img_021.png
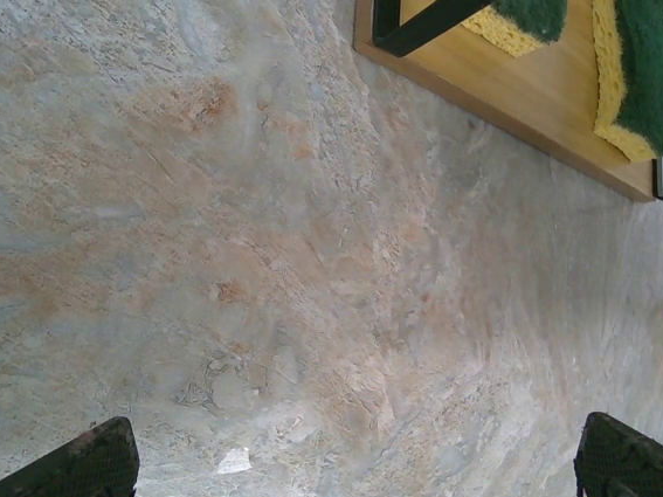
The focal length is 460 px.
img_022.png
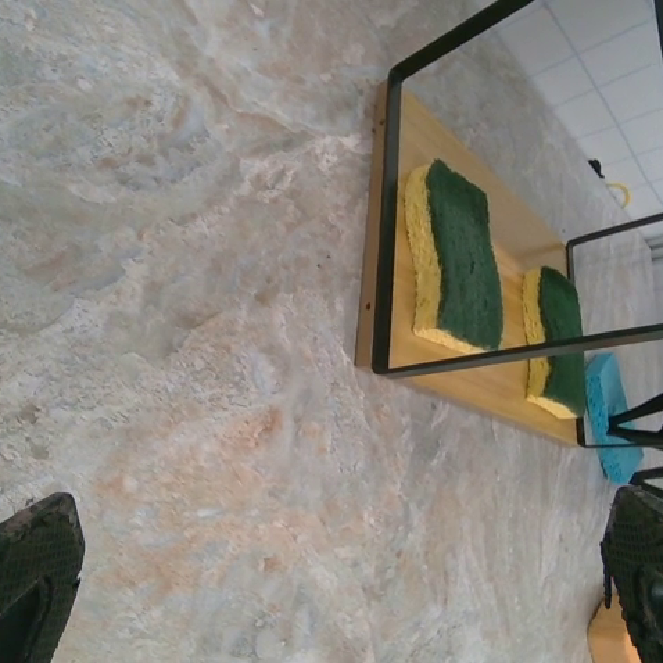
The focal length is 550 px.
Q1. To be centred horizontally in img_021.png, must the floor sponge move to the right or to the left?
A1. left

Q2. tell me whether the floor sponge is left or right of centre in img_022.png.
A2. right

